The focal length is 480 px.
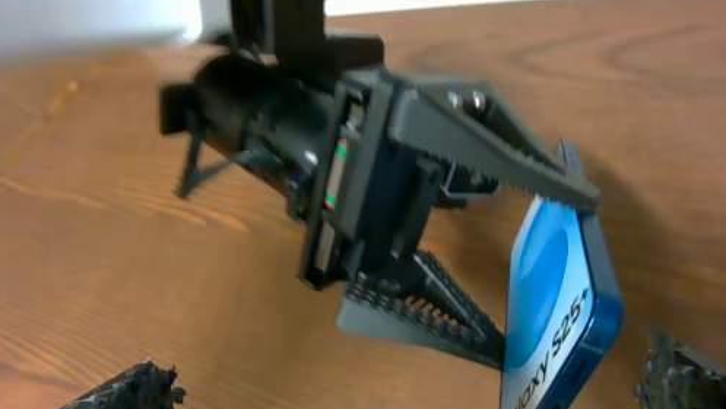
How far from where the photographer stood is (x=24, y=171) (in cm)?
71.5

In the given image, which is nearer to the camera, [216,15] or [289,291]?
[216,15]

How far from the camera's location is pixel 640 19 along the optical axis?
458 mm

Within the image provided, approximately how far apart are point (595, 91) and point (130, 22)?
38.5 cm

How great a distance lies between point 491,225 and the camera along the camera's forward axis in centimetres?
38.0

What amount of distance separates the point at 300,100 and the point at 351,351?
0.21 m

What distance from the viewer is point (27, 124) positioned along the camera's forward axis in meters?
0.74

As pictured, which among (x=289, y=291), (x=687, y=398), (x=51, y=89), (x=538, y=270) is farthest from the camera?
(x=51, y=89)

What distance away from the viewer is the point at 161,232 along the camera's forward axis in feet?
1.71

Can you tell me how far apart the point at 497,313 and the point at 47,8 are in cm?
30.0

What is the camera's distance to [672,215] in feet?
1.09

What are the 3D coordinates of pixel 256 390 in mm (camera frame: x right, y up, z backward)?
(-83, -146, -368)

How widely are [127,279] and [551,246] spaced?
44.7cm

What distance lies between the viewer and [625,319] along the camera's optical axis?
0.988 feet

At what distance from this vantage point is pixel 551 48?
1.565 feet

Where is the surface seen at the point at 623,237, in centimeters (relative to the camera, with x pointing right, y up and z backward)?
(19.1, -2.4, -33.6)

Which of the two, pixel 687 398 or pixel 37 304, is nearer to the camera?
pixel 687 398

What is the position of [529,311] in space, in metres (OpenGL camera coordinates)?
(0.067, -0.043, -0.186)

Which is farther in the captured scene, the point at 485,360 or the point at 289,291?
the point at 289,291

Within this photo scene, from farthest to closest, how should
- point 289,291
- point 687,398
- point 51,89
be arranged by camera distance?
point 51,89 → point 289,291 → point 687,398

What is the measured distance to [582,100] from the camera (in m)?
0.42

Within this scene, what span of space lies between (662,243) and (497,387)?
6.15 inches

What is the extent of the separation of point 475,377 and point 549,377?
0.19 metres
